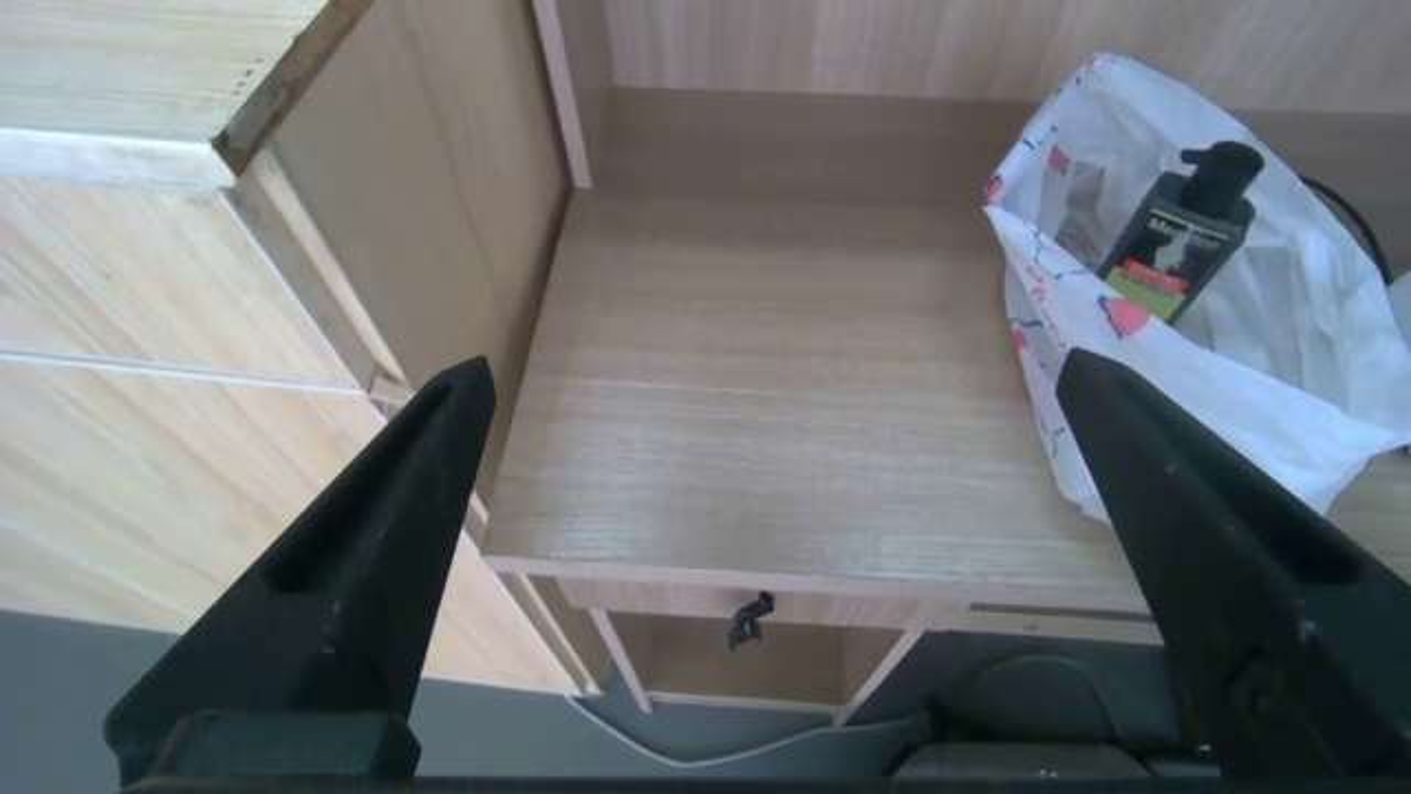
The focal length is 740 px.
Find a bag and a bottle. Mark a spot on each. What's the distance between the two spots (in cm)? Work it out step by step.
Bag: pixel (1275, 320), depth ≈ 49.1 cm
Bottle: pixel (1182, 234), depth ≈ 45.3 cm
Offset in the image plane ≈ 10.2 cm
Depth offset = 49.1 - 45.3 = 3.8 cm
Total distance = √(offset in the image plane² + depth offset²) = √(10.2² + 3.8²) = 10.9 cm
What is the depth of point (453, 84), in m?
0.399
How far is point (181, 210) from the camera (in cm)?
27.2
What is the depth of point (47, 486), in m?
0.548
